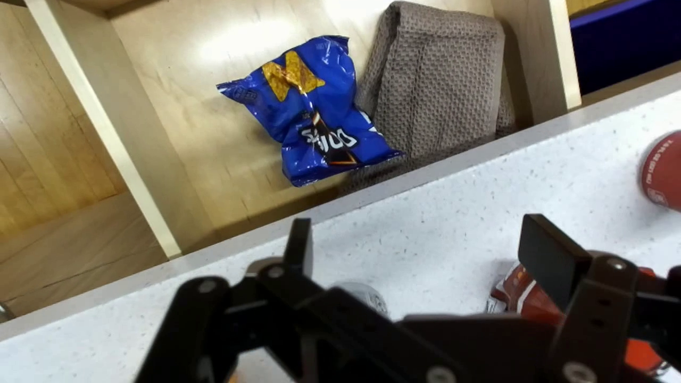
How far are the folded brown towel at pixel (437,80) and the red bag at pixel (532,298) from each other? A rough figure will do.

My estimate is 20 centimetres.

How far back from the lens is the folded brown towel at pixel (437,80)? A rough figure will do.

I'd estimate 35 centimetres.

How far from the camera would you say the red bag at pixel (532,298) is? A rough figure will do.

Looks like 24 centimetres.

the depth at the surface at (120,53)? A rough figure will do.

It's about 35 centimetres away.

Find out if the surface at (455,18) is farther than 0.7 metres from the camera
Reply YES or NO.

NO

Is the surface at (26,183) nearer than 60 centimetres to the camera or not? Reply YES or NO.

NO

